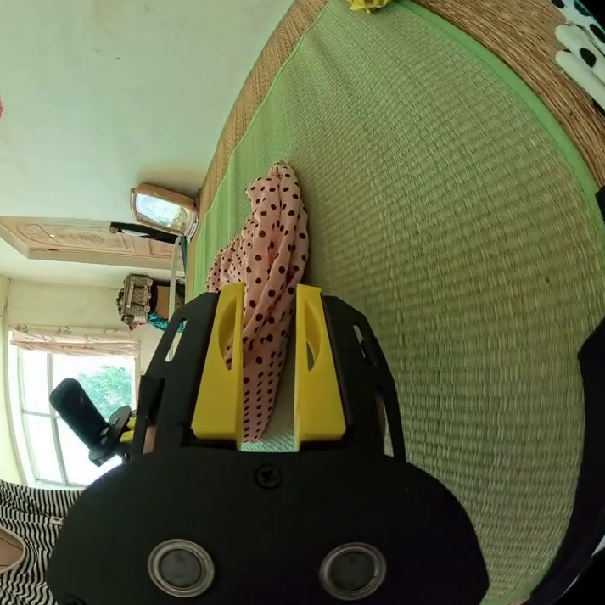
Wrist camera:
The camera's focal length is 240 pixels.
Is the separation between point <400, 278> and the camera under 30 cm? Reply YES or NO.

YES

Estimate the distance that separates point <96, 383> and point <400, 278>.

383.4 cm

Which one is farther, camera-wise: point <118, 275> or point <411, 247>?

point <118, 275>

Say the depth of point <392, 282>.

15.6 cm

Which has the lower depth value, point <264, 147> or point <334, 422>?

point <334, 422>

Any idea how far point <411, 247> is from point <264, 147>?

36.5 cm

